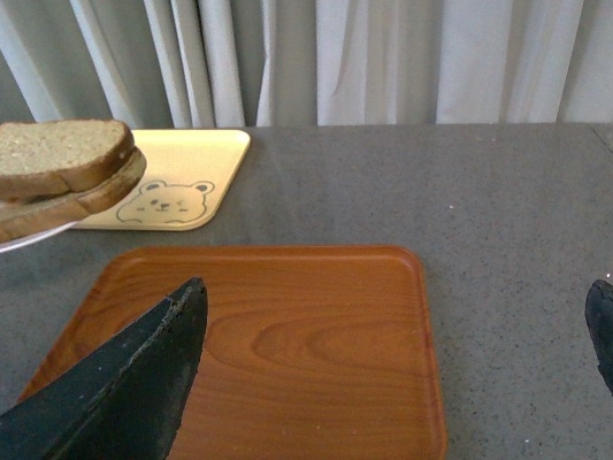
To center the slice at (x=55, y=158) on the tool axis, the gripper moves 10.0 inches left and 3.6 inches down.
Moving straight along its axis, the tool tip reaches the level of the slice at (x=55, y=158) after 10.0 inches.
